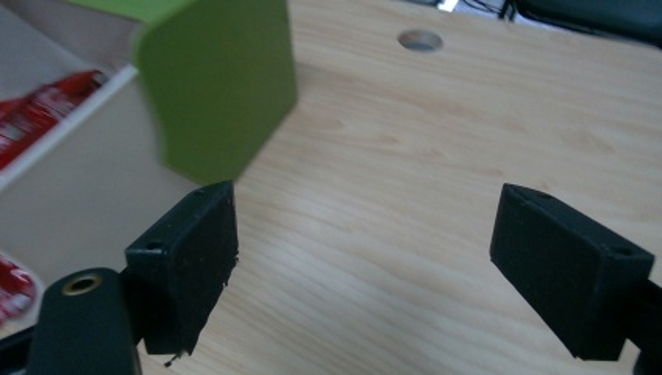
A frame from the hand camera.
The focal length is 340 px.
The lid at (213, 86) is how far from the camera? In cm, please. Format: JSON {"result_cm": 19.7}
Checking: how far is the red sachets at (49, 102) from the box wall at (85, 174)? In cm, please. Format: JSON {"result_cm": 9.8}
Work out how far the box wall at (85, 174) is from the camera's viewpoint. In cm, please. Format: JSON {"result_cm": 14.2}
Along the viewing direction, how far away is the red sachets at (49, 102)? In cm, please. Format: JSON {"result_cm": 20.1}
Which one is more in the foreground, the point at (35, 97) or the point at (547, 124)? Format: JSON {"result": "point at (35, 97)"}
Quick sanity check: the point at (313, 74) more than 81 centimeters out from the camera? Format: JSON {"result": false}
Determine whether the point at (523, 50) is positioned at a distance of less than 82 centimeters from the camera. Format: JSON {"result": true}
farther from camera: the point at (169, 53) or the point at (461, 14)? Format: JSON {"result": "point at (461, 14)"}
